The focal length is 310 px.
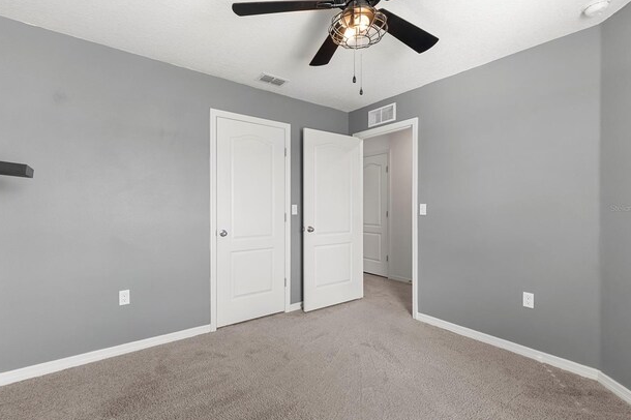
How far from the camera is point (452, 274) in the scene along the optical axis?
2937mm

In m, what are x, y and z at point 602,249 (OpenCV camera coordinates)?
(1.96, 0.27, 2.08)

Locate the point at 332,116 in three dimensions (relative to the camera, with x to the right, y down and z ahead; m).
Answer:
(0.22, -1.19, 3.87)

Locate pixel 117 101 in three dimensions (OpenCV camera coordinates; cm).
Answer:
(-159, -87, 245)

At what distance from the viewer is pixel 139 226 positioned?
254cm

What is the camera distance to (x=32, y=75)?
2133 millimetres

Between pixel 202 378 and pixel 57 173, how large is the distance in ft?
5.90

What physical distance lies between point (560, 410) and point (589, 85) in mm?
2128

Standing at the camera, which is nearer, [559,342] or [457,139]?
[559,342]

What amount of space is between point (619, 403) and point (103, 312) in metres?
3.54

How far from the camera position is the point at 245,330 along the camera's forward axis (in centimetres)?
293

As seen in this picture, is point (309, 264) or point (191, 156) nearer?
point (191, 156)

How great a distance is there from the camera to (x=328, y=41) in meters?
1.78

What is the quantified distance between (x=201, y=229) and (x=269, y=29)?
178 centimetres

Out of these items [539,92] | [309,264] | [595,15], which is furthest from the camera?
[309,264]

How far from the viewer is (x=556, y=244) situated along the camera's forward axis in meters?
2.29

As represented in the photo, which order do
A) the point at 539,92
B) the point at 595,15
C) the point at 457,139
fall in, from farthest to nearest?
the point at 457,139, the point at 539,92, the point at 595,15

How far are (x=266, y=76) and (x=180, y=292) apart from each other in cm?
216

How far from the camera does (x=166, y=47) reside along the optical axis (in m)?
2.41

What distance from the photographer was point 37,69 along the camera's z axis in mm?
2150

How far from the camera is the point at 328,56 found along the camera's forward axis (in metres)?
1.93

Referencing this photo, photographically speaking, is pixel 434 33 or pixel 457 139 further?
pixel 457 139

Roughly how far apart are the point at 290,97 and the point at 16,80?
7.43 ft
